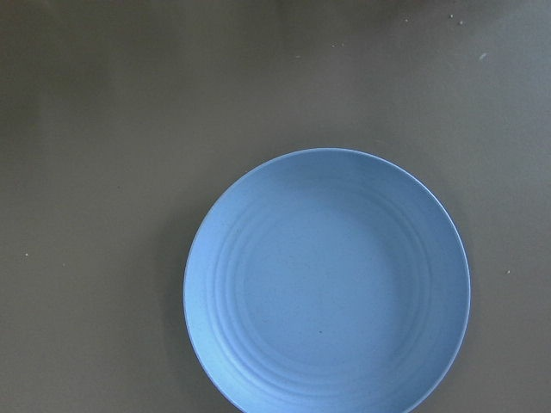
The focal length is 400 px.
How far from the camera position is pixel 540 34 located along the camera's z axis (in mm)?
351

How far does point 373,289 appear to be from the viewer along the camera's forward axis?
33.7cm

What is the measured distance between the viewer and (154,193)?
33.1 centimetres

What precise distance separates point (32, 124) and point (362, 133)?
273 mm

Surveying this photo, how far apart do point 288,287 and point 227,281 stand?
0.167 ft

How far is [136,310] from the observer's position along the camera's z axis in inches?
12.91

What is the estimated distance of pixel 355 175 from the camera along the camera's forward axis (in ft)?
1.077

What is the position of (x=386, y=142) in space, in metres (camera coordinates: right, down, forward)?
(0.094, -0.057, 0.343)

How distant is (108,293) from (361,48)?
0.966 feet

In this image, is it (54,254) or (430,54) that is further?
(430,54)

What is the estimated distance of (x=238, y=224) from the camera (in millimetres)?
325

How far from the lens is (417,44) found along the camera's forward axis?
1.131ft

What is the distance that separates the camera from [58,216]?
0.325 meters

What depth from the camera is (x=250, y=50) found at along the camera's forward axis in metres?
0.337

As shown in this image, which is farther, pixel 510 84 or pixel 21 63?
pixel 510 84

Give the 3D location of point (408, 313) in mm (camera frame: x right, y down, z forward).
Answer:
(111, 88, 336)

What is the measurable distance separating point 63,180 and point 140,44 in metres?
0.129

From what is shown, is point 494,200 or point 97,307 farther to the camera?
point 494,200

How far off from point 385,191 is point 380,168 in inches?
0.80

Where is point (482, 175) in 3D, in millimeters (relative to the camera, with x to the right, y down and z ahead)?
(179, -29, 347)

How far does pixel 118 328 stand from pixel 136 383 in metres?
0.047
